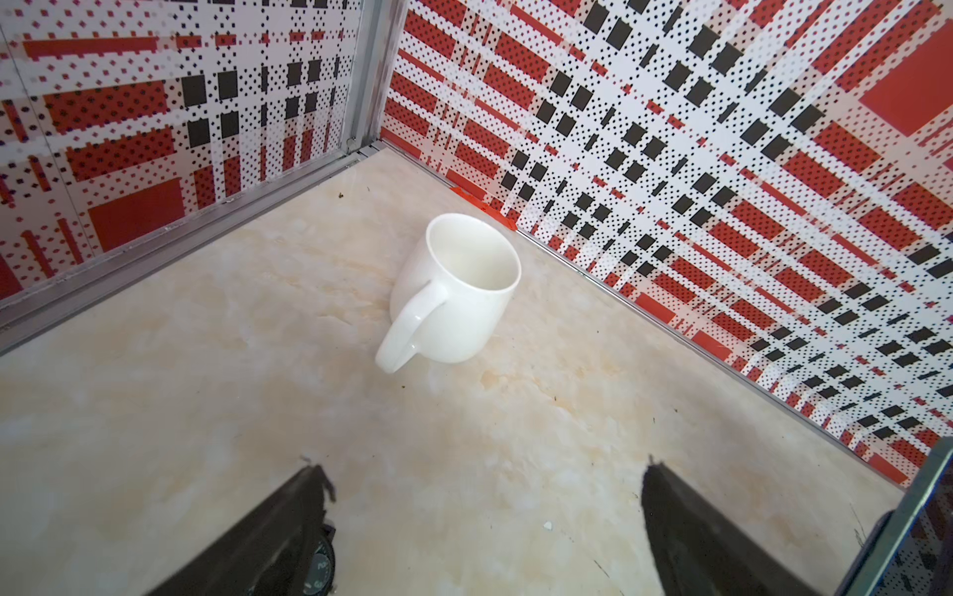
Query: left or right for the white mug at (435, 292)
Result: Left for the white mug at (435, 292).
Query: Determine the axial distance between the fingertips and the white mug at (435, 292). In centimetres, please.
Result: About 13.9 centimetres along the axis.
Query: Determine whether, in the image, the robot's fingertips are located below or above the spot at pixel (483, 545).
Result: In the image, the robot's fingertips are above the spot at pixel (483, 545).
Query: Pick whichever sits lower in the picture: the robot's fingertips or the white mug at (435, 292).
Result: In the picture, the robot's fingertips appear lower than the white mug at (435, 292).
